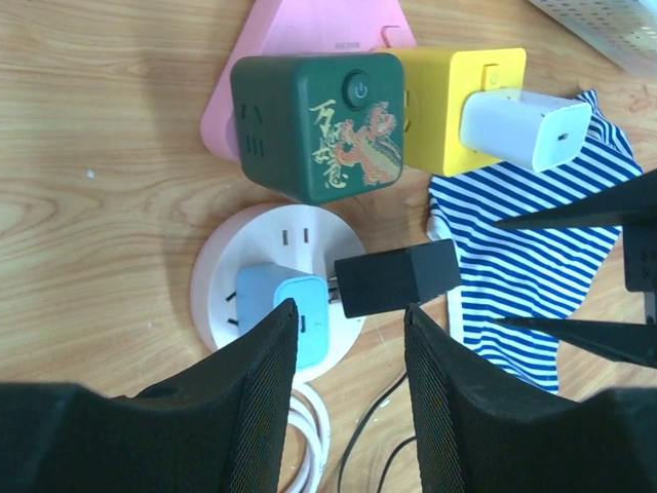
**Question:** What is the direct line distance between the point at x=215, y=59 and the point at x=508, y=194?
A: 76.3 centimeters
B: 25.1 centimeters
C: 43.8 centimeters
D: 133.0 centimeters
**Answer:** B: 25.1 centimeters

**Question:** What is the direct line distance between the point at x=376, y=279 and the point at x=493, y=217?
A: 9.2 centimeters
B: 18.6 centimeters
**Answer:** B: 18.6 centimeters

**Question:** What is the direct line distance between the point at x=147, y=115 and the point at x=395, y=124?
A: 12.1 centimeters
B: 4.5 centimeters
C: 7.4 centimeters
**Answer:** A: 12.1 centimeters

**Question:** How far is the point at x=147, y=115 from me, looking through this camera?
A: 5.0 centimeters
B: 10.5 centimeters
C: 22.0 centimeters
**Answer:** C: 22.0 centimeters

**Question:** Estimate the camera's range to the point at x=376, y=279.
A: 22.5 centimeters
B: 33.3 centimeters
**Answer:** A: 22.5 centimeters

